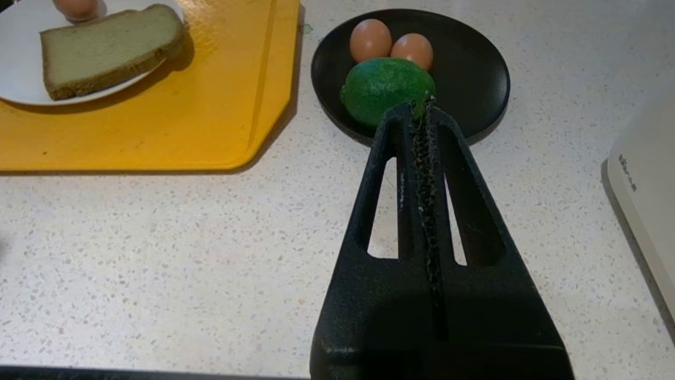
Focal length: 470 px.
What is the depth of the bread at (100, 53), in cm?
43.1
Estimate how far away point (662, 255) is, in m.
0.34
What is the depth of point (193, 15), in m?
0.54
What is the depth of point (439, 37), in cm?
52.8
